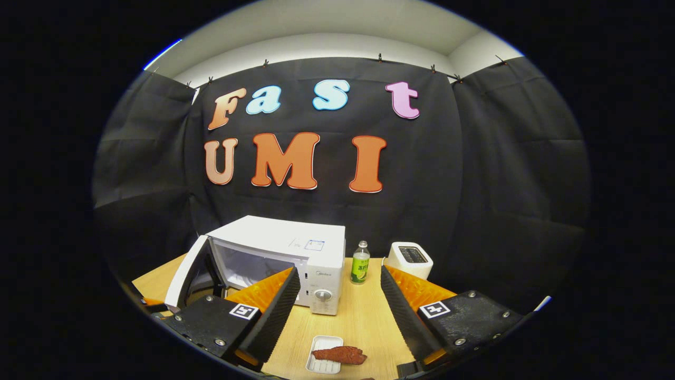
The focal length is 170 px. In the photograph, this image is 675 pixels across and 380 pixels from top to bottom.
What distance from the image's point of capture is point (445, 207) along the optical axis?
32.17 inches

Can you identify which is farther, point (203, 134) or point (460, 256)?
point (203, 134)

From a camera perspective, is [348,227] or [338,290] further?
[348,227]

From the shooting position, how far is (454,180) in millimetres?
794

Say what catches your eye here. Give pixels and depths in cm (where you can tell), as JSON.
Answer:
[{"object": "green bottle", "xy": [361, 263], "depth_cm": 56.0}, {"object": "food", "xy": [340, 354]}, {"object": "microwave", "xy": [285, 245], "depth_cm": 43.3}]

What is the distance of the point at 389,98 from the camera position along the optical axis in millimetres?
759

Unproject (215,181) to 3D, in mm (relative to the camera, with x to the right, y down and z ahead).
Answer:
(-790, -93, 863)

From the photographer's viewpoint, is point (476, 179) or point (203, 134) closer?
point (476, 179)

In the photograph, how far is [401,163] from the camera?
81.3 centimetres

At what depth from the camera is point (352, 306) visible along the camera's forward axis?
1.440 ft

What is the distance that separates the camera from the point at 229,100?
767 millimetres

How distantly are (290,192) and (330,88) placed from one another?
2.221 ft

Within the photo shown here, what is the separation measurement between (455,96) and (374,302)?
137.0cm

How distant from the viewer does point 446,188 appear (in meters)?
0.80

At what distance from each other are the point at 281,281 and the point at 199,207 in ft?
4.33

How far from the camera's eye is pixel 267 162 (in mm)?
810

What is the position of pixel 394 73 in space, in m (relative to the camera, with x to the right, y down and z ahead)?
(0.330, -0.821, 0.725)

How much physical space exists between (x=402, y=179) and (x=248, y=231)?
2.454ft
